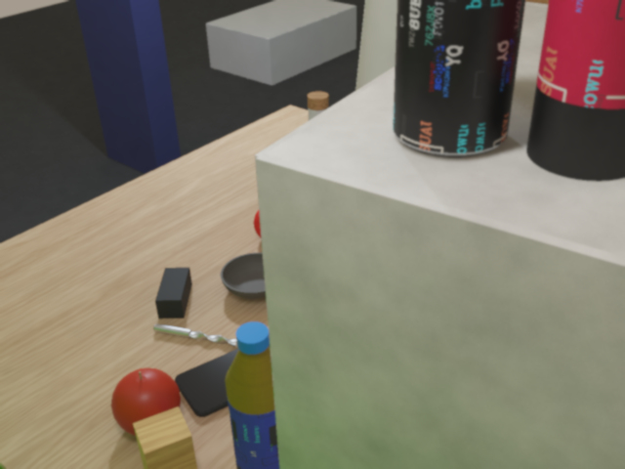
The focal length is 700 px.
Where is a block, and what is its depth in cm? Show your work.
Pixel: (165, 442)
Opposite edges: (139, 449), (191, 436)
Apparent size = √((191 − 139)² + (449 − 436)²) = 54 px
Physical size ≈ 5.1 cm
Depth = focal length × physical size / apparent size = 700 × 5.1 / 54 = 66.1 cm
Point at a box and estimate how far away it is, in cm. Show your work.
Pixel: (174, 293)
Opposite edges: (159, 289), (189, 296)
Apparent size = √((189 − 159)² + (296 − 289)²) = 31 px
Physical size ≈ 4.1 cm
Depth = focal length × physical size / apparent size = 700 × 4.1 / 31 = 92.6 cm
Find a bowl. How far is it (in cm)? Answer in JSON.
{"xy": [245, 276], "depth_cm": 102.3}
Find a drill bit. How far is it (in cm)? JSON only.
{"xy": [191, 334], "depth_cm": 91.4}
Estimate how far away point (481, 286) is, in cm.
34.8
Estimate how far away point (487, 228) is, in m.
0.33
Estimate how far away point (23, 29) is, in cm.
463.3
